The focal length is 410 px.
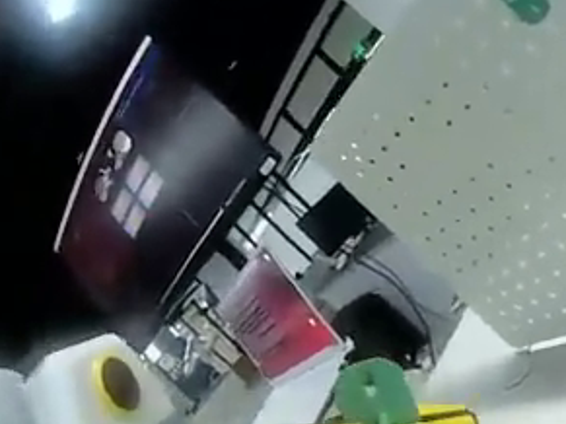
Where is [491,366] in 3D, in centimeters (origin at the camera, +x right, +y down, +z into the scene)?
(27.7, 21.4, 48.1)

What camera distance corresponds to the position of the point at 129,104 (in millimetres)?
733

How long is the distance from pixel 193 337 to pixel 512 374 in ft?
15.61

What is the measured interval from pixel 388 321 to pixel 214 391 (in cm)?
254.7

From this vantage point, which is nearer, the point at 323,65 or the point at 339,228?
the point at 339,228

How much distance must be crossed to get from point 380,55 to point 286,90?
4492 mm

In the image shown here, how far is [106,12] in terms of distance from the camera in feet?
6.88

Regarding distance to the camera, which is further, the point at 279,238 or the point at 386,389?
the point at 279,238

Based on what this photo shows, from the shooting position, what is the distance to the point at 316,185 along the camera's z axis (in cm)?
545.3

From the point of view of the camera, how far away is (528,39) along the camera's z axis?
0.24m

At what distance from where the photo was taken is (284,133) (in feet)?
17.12

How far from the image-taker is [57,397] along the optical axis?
0.12m

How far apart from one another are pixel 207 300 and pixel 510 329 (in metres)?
4.26

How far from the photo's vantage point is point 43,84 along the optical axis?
215.5cm

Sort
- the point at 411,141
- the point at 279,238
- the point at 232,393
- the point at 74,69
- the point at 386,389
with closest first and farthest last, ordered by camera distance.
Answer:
the point at 386,389
the point at 411,141
the point at 74,69
the point at 232,393
the point at 279,238

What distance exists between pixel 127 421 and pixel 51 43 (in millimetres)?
2474

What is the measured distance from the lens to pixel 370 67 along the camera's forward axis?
349mm

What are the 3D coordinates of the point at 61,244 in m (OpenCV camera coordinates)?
(-0.567, 0.070, 0.929)

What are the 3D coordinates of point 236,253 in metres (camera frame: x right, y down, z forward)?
(-0.104, 0.090, 0.901)

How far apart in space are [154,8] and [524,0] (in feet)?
8.68

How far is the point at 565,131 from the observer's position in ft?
0.84

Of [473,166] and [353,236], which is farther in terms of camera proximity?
[353,236]

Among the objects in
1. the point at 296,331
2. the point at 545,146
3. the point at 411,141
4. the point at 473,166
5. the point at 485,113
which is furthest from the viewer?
the point at 296,331
